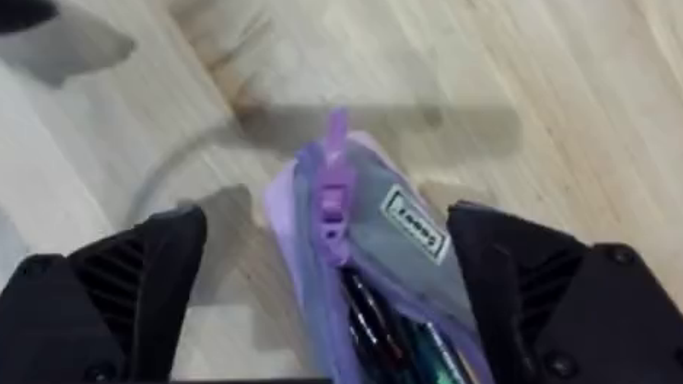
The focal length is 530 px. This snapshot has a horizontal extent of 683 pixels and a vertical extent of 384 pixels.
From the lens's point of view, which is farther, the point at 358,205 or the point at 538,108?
the point at 538,108

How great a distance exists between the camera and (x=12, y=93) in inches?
11.24

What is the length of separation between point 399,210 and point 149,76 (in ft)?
0.516

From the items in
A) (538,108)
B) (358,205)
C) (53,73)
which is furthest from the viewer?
(538,108)

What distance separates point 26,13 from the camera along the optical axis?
0.190m

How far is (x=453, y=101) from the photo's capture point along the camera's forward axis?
0.306 metres

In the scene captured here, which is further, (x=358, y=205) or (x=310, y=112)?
(x=310, y=112)

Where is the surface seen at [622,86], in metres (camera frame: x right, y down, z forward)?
(0.163, -0.061, 0.313)

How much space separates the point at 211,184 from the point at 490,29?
0.592ft

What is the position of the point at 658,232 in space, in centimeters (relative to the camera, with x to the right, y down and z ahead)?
(18.9, 2.4, 32.4)

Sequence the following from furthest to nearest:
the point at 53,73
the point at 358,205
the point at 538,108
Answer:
the point at 538,108, the point at 53,73, the point at 358,205

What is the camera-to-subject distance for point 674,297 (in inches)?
12.99

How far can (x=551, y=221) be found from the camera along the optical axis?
0.319 metres

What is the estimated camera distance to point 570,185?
317 mm

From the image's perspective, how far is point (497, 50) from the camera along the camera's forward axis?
0.305 metres

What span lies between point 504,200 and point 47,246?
263 mm

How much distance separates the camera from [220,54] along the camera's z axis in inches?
11.52

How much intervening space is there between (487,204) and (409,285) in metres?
0.109

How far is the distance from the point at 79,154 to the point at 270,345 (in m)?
0.154

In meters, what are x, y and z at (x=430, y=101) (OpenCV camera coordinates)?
(0.050, -0.052, 0.305)

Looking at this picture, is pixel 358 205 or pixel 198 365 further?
pixel 198 365

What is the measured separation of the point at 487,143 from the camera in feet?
1.018

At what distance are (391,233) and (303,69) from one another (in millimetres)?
113
